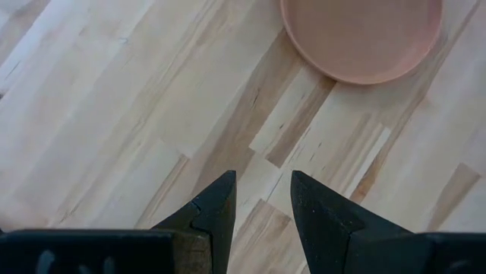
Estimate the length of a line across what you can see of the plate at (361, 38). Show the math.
Real size ≈ 16.7 cm
Opposite edges: (292, 42), (435, 42)
Size in the image = 435 − 292 = 143 px
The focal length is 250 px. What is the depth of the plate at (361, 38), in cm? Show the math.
Distance = focal length × real size / size in the image = 250 × 16.7 / 143 = 29.2 cm
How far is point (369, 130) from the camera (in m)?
0.291
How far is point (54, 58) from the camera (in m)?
0.264
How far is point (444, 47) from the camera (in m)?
0.299
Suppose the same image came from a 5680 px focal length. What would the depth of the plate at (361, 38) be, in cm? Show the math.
Distance = focal length × real size / size in the image = 5680 × 16.7 / 143 = 663.3 cm
